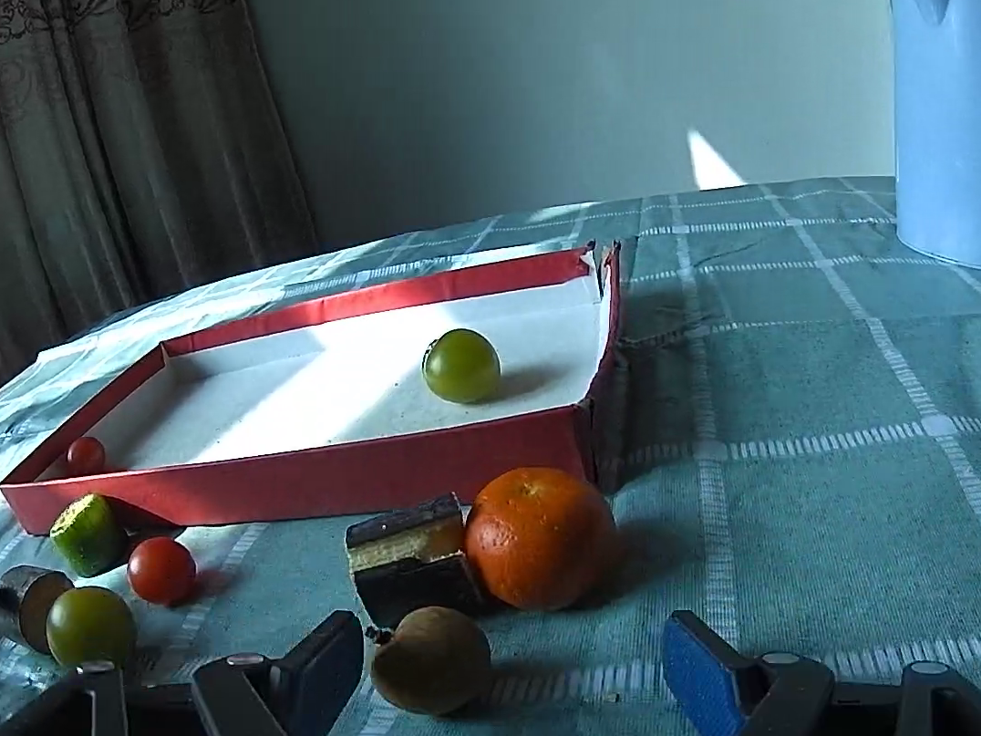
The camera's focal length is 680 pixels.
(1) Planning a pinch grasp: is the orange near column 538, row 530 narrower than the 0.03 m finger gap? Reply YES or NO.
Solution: NO
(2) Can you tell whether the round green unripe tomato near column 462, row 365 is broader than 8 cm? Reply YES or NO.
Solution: NO
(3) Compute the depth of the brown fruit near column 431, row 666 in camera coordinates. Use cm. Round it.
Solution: It's 15 cm away.
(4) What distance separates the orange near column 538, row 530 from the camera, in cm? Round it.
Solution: Approximately 19 cm.
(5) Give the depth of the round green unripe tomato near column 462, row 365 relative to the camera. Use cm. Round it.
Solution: It's 31 cm away.
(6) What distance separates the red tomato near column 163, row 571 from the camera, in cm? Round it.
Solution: Estimated at 23 cm.
